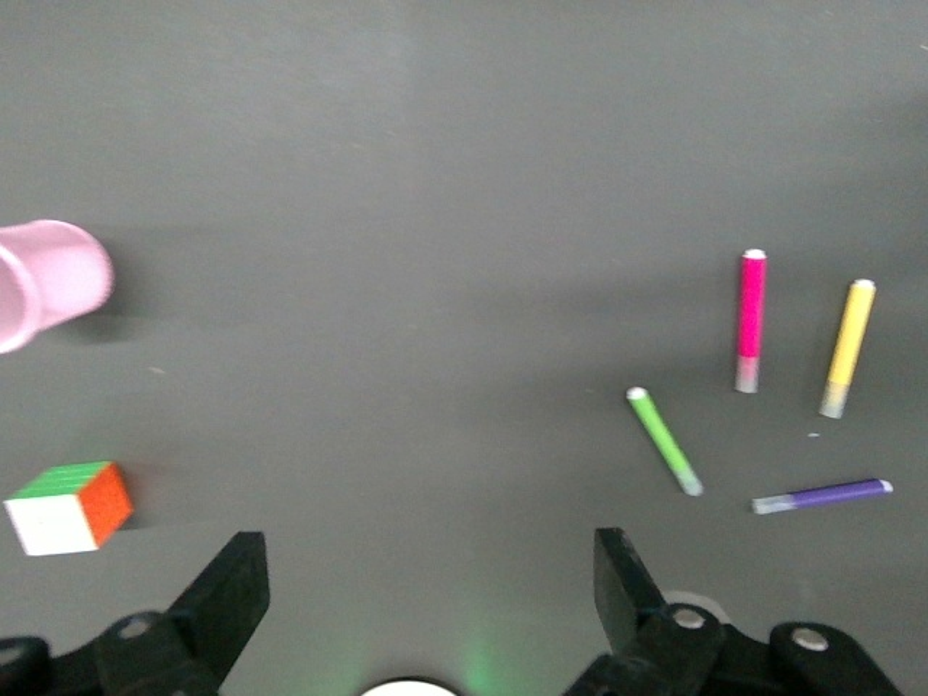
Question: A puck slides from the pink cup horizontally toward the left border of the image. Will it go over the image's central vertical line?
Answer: no

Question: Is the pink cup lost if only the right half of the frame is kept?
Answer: yes

